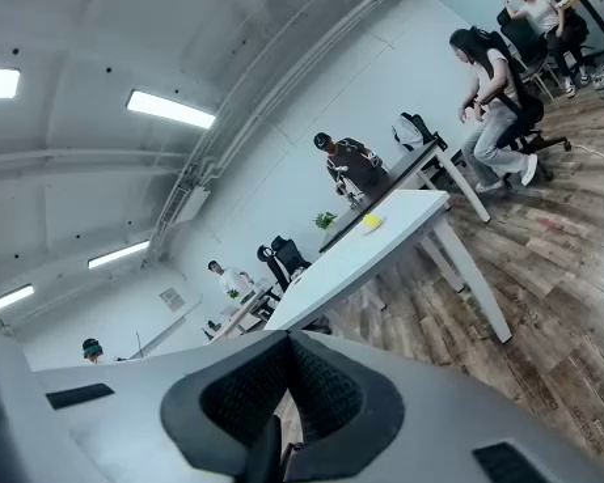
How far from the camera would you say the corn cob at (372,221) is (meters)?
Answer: 0.84
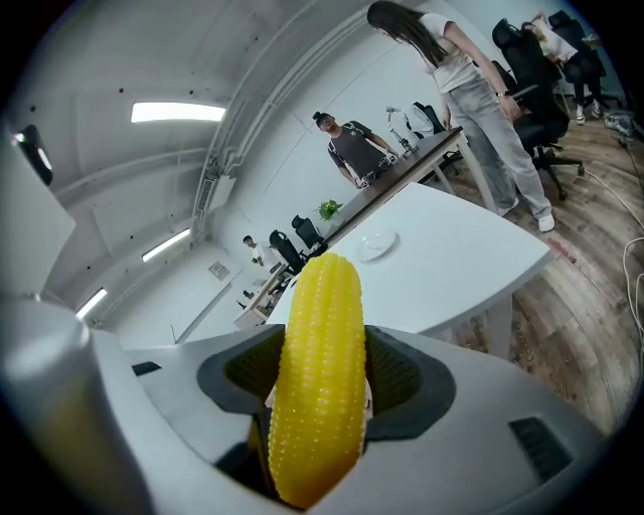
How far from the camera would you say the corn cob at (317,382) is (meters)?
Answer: 0.07
